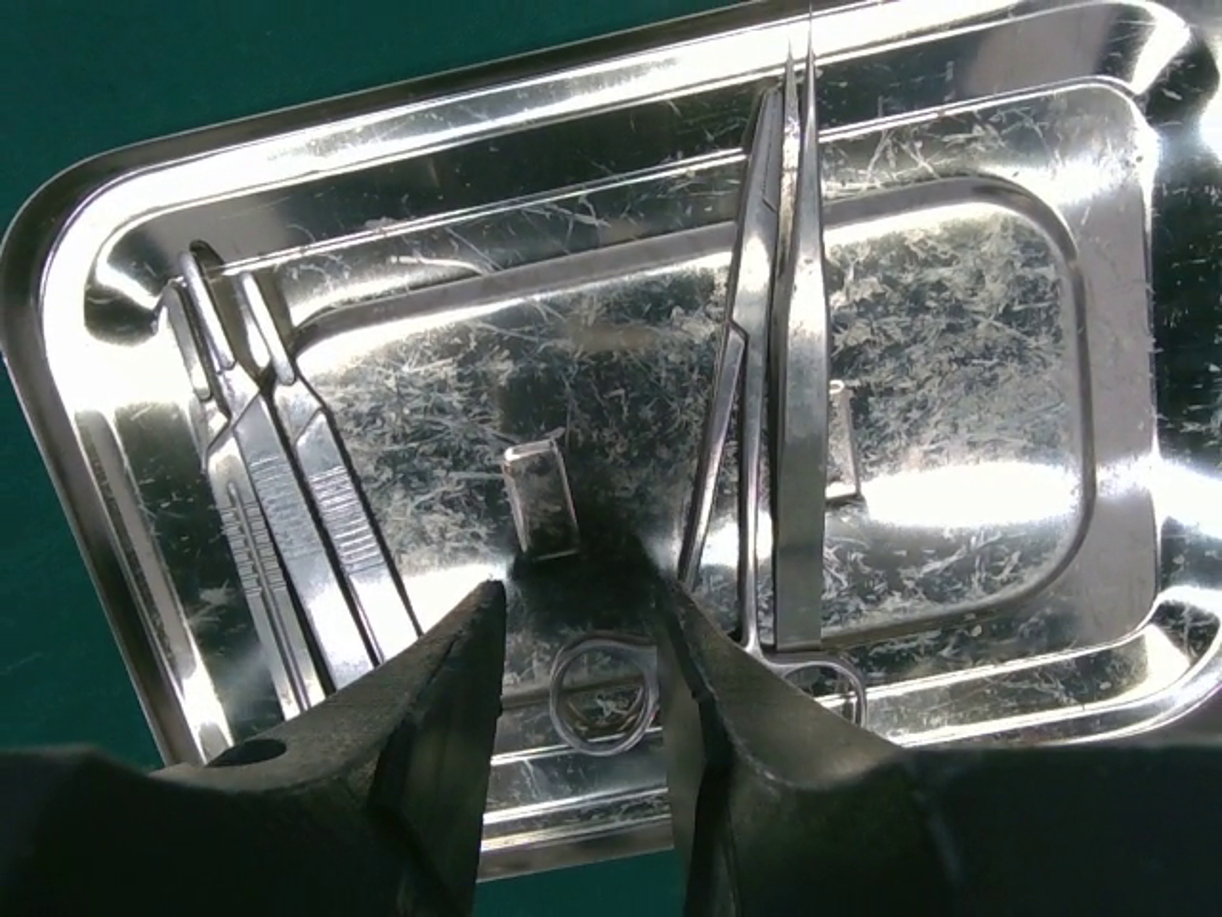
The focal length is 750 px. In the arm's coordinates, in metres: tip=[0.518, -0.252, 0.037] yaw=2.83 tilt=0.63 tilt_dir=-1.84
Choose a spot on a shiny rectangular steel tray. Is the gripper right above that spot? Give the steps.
Shiny rectangular steel tray: pixel (485, 253)
Spot straight below the gripper: (586, 563)
Offset right in the picture ~ -0.020 m
Offset up in the picture ~ 0.065 m
Picture right, in the arm's axes = (cos(yaw), sin(yaw)) = (cos(2.83), sin(2.83)) = (-0.952, 0.307)
Picture up, in the arm's axes = (-sin(yaw), cos(yaw)) = (-0.307, -0.952)
Move = offset right * picture right + offset up * picture up = -0.020 * (-0.952, 0.307) + 0.065 * (-0.307, -0.952) = (-0.001, -0.068) m
Goal = tip + move = (0.518, -0.252) + (-0.001, -0.068) = (0.517, -0.320) m
Length of the move = sqrt((-0.001)**2 + (-0.068)**2) = 0.068 m
Lined up (within 0.02 m)? 0.068 >= 0.02, so no
